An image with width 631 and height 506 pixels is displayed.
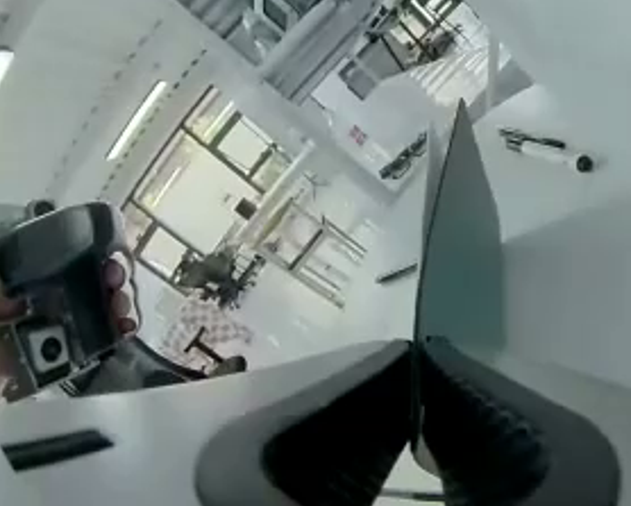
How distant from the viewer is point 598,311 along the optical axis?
171 millimetres

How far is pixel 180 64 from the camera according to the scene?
165.77 inches

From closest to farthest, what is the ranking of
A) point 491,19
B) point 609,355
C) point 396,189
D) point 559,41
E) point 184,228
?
1. point 609,355
2. point 559,41
3. point 491,19
4. point 396,189
5. point 184,228

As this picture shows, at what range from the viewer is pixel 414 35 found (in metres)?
3.097

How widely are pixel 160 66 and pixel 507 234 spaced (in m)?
4.731

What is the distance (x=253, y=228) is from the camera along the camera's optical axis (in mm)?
2156

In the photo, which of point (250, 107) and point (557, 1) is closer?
point (557, 1)

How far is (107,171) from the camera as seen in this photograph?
4.857 m

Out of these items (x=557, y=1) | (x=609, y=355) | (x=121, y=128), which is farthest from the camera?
(x=121, y=128)

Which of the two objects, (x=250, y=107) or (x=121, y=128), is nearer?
(x=121, y=128)

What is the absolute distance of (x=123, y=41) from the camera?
3.120 metres

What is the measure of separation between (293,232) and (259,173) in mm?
3420

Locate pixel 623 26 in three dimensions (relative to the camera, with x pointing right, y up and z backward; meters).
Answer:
(0.558, 0.413, -0.372)

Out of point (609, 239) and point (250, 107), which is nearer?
point (609, 239)

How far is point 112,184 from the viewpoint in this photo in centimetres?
523.1

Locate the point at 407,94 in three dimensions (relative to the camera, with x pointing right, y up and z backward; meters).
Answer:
(0.376, 0.689, -1.346)

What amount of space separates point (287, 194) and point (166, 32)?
298.2 centimetres

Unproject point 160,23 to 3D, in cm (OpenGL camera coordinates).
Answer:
(-189.2, 237.5, -333.4)

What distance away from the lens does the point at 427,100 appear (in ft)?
3.345

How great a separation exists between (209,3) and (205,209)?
4499mm

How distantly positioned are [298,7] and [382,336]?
2.252ft

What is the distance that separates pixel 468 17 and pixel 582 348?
13.473 ft

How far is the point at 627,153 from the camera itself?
195 mm
